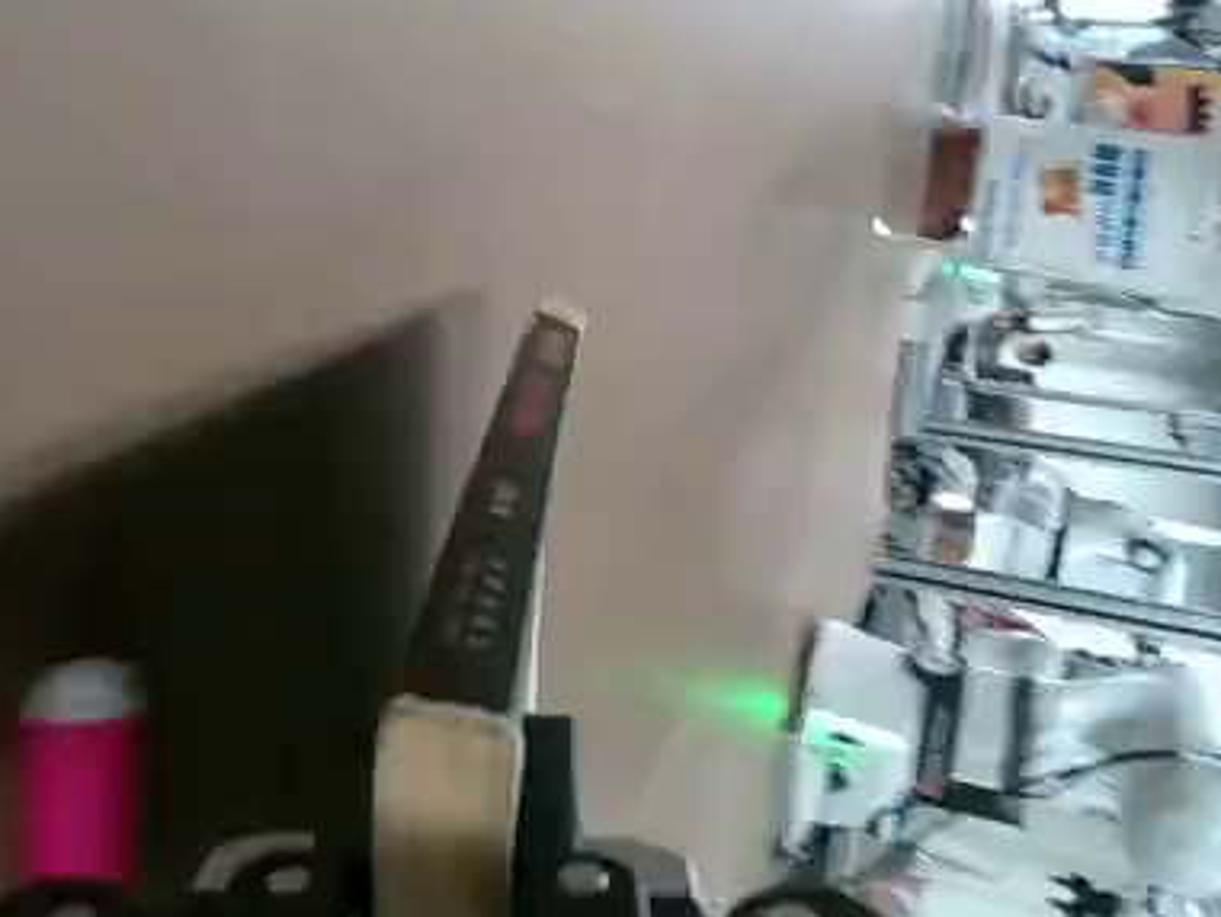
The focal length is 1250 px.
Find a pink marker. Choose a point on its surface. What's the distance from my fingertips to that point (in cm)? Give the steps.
Where the fingertips would meet: at (472, 780), depth ≈ 15.6 cm
Pink marker: at (78, 726), depth ≈ 18.9 cm
Forward = object depth − fingertip depth = 18.9 − 15.6 = 3.3 cm
Right of the fingertips ≈ -6.2 cm
Down from the fingertips ≈ 0.3 cm
Distance = √(forward² + right² + down²) = √(3.3² + (-6.2)² + 0.3²) = 7.0 cm
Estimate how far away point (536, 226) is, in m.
0.364
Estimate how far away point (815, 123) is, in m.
0.796
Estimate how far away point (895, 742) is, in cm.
114.6
